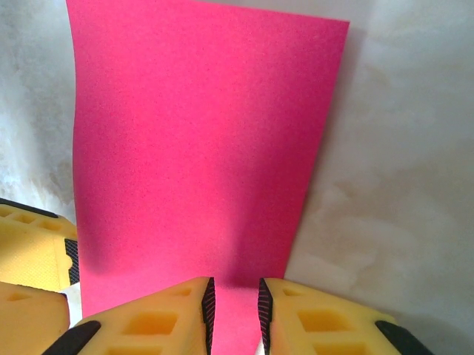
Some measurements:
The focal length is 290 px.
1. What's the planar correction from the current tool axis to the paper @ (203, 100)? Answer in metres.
left by 0.010 metres, up by 0.057 metres
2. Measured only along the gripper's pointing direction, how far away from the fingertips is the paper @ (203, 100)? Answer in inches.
0.7 inches
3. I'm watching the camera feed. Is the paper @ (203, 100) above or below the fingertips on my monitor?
above
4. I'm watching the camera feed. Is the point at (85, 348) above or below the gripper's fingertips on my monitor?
below
